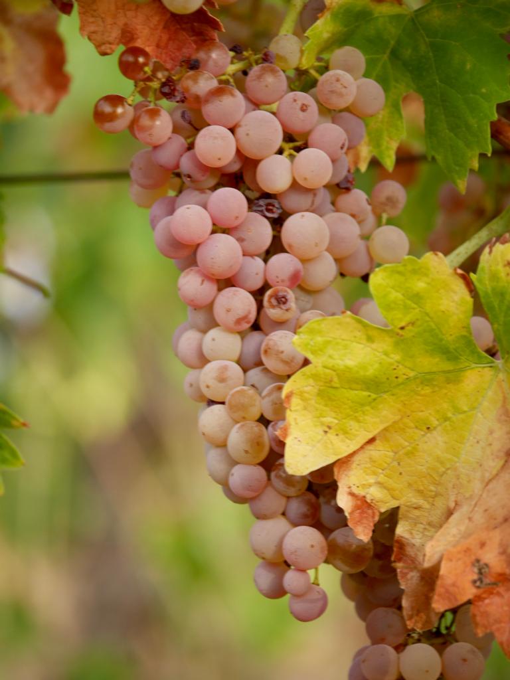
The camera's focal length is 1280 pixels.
the individual grape at (348, 550) grip opening - 1.5 centimeters
required jaw opening for the pale white grape at (269, 538) - 1.5 centimeters
the pink grape at (219, 255) physical width - 1.5 centimeters
the pale white grape at (269, 538) depth - 41.7 centimeters
estimated depth of the pink grape at (219, 255) - 41.3 centimeters
